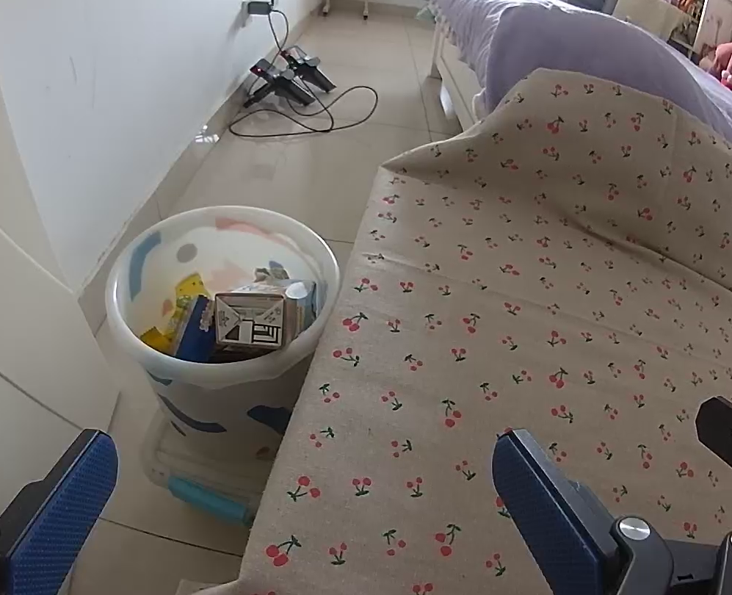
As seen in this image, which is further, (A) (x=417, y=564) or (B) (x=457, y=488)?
(B) (x=457, y=488)

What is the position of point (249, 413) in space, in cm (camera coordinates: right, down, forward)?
(-9.2, 9.3, 34.6)

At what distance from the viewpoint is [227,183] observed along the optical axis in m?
1.008

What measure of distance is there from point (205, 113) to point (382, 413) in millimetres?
1009

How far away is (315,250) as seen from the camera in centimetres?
39.2

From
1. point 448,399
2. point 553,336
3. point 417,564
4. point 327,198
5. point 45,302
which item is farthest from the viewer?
point 327,198

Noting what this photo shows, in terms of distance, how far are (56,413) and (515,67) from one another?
24.58 inches

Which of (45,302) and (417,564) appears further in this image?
(45,302)

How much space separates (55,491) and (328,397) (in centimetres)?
21.0

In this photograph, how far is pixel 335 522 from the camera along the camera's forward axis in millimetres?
215

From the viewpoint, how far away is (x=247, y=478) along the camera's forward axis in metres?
0.413

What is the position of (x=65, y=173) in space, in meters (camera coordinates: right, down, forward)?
(-0.420, -0.181, 0.520)

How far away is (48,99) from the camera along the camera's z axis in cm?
44.5

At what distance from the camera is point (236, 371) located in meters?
0.288

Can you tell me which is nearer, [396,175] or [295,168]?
[396,175]

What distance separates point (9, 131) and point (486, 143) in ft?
1.479

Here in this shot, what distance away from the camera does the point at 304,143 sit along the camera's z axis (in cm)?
117.9

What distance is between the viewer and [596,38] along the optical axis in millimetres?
358

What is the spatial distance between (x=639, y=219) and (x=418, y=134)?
3.278ft

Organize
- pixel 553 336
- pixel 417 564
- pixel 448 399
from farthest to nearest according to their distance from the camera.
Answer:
pixel 553 336
pixel 448 399
pixel 417 564

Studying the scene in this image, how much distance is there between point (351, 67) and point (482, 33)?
3.371 ft

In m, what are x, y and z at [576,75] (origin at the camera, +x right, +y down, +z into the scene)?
(0.215, -0.217, 0.374)

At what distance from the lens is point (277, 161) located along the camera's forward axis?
3.587ft
